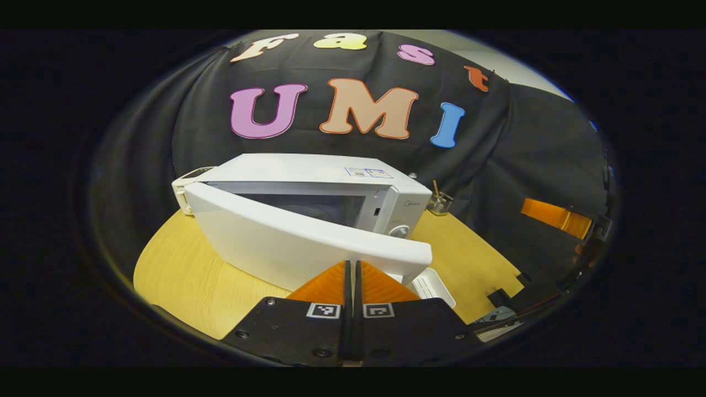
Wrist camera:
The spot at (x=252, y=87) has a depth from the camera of 43.9cm.
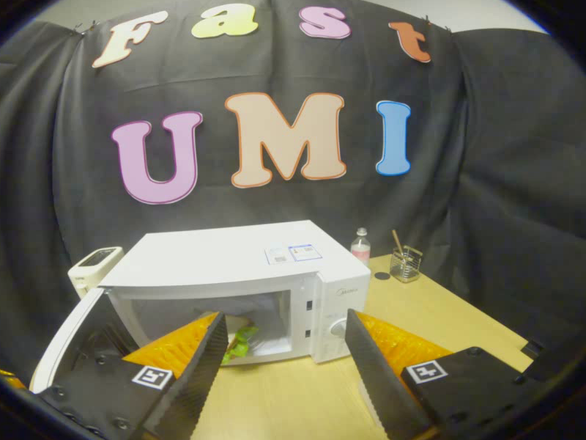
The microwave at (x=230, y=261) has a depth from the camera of 36.7cm.
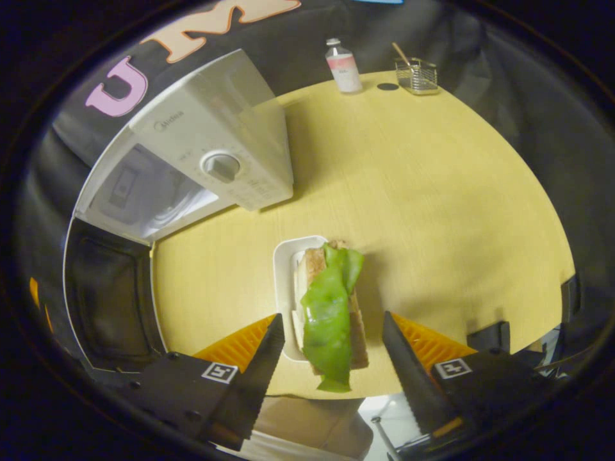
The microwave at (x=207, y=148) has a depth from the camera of 19.0cm.
